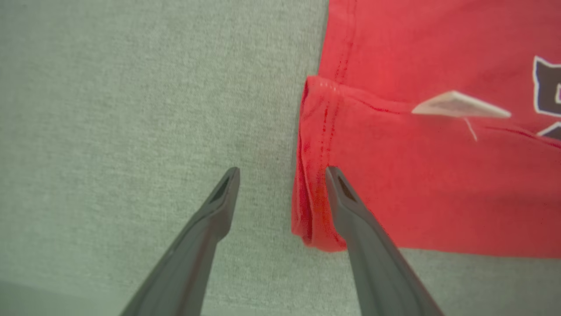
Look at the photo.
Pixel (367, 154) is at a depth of 5.1 inches.
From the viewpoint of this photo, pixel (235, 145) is 4.9 inches away.
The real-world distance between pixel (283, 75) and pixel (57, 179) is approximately 5.8 inches.
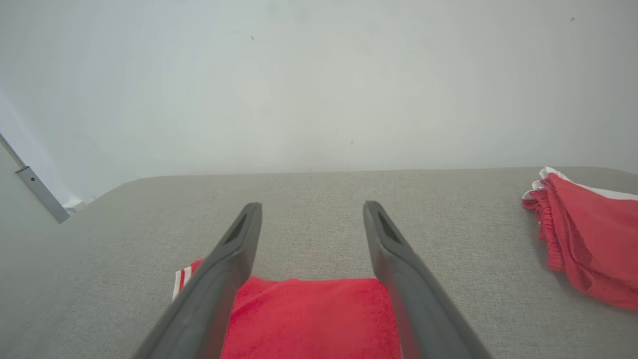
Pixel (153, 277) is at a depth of 11.9 inches.
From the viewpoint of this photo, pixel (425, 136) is 21.9 inches away.
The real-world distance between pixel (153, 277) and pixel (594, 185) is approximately 24.0 inches.
